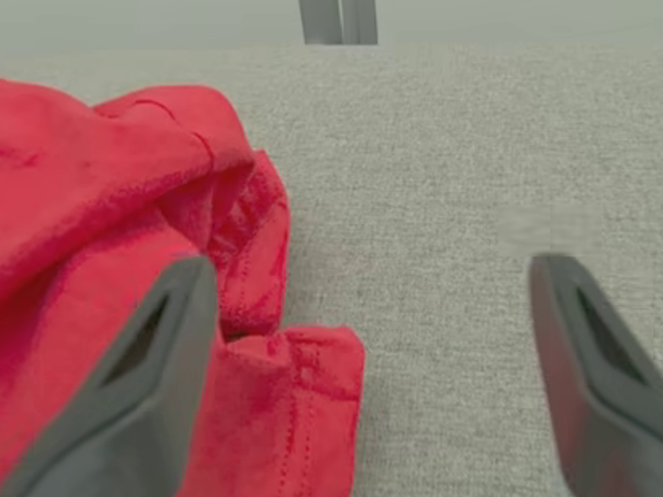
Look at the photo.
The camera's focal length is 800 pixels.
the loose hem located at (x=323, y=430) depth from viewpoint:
20.1 cm
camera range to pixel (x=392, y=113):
36.9 cm
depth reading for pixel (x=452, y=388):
23.3 cm
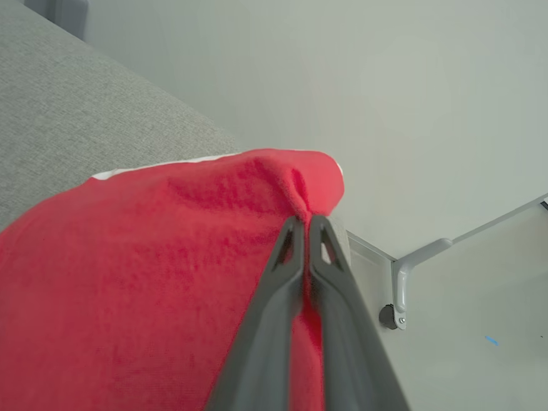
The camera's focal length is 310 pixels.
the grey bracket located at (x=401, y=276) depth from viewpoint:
88.4 cm
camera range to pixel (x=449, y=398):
91.2 cm
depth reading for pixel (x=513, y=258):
173.3 cm
